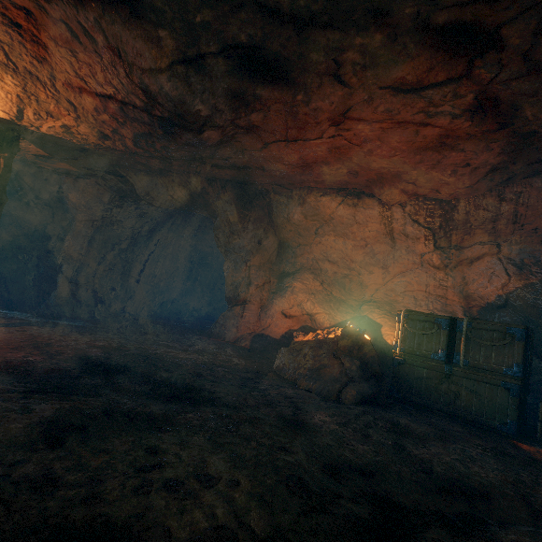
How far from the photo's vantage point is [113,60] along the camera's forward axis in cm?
465

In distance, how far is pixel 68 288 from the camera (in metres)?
10.4

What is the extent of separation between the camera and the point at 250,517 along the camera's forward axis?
1.99 m

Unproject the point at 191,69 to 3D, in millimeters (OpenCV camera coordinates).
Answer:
(-1189, -2998, 4551)

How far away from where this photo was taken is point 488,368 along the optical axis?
509cm

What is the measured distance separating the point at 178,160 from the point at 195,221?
6525 millimetres

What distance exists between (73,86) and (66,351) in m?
5.07

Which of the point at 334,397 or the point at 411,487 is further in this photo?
the point at 334,397

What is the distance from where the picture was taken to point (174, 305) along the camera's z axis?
62.2 ft

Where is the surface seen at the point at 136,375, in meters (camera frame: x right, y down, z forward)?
(-2.27, 1.77, 5.01)

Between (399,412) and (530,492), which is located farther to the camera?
(399,412)

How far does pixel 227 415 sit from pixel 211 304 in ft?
51.8

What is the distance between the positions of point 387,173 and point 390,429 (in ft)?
19.0

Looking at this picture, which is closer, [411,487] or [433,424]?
[411,487]

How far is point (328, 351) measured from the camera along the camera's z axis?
646 cm

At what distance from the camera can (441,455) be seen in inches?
142

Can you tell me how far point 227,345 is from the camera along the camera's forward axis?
9.11m

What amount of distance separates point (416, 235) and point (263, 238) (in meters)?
4.82

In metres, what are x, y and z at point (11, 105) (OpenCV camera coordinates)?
(-5.30, -3.39, 6.23)

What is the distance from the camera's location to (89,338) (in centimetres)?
733

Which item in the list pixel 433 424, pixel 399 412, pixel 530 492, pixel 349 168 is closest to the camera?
pixel 530 492

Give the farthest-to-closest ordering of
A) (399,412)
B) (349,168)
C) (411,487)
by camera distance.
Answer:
(349,168), (399,412), (411,487)

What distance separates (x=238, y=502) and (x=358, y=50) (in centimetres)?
514
